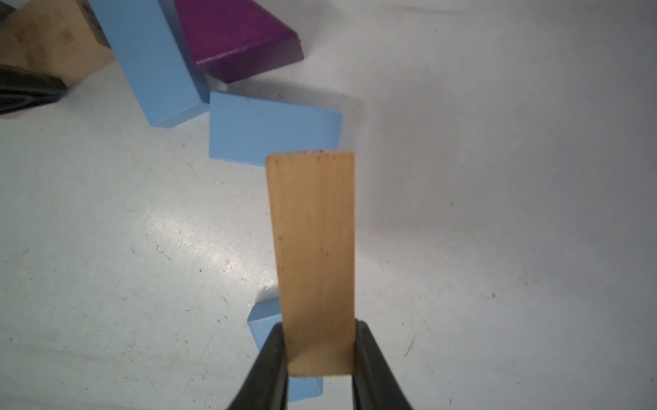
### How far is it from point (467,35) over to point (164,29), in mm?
135 mm.

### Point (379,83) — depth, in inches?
4 in.

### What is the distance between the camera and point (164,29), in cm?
10 cm.

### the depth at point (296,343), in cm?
8 cm.

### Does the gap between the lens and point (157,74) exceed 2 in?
Yes.

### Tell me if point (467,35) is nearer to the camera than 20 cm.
Yes.

